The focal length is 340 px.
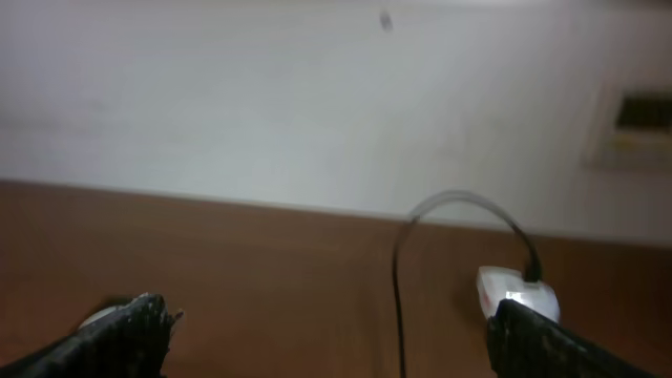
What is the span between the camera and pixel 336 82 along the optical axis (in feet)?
1.876

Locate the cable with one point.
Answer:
(397, 286)

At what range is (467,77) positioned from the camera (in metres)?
0.542

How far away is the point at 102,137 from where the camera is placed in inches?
26.25

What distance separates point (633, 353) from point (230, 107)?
2.121ft

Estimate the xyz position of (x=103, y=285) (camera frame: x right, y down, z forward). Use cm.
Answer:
(-28.4, 12.0, 41.7)

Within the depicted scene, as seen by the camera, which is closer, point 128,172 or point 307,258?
point 307,258

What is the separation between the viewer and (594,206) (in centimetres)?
59.0

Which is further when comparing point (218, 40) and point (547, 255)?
point (218, 40)

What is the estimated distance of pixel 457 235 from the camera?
583 millimetres

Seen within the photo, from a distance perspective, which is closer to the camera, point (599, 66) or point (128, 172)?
point (599, 66)

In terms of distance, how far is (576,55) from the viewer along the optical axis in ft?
1.679

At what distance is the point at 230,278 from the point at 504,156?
1.573ft

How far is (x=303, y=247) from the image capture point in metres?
0.524

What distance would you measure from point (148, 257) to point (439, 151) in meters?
0.486

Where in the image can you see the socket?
[516, 294]

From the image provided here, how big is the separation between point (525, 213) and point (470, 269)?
20.3 centimetres

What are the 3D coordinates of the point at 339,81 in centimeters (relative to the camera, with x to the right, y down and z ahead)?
(1.1, -17.9, 57.0)

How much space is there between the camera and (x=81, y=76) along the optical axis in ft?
2.059
